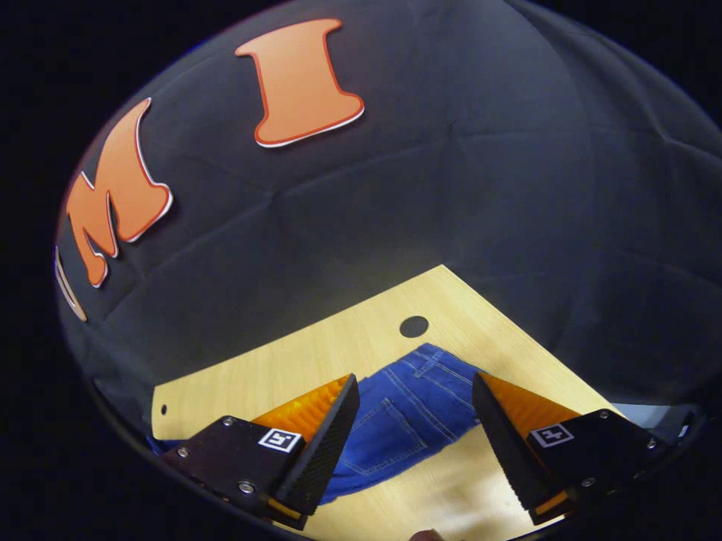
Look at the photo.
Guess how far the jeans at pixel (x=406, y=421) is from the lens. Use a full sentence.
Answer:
The distance between the lens and the jeans at pixel (x=406, y=421) is 0.243 meters.
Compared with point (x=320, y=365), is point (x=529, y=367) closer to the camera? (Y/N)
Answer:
Y
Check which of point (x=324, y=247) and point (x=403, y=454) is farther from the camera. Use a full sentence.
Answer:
Of point (x=324, y=247) and point (x=403, y=454), the camera is farther from point (x=324, y=247).
